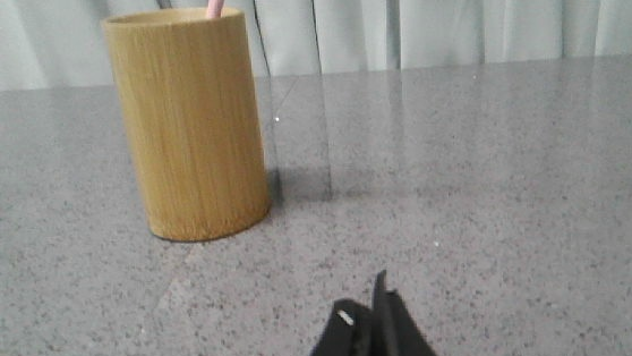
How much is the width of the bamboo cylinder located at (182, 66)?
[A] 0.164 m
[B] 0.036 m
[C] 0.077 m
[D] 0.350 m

C

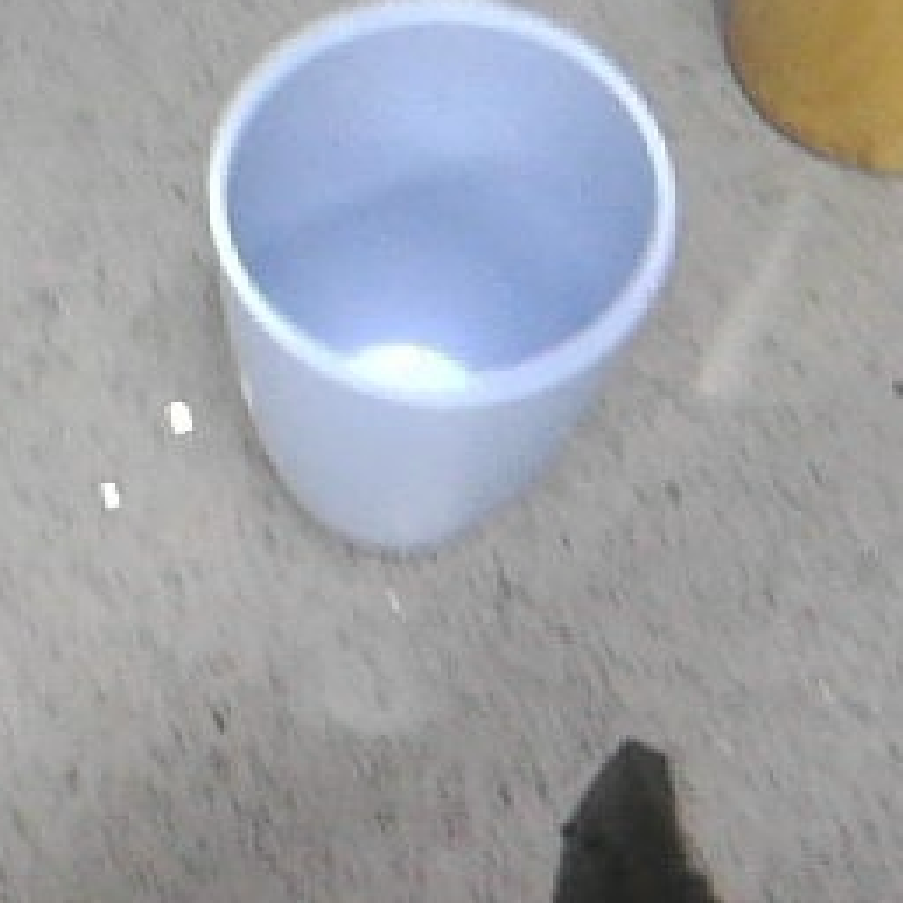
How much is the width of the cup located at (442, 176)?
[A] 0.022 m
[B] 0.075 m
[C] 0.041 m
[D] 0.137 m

B

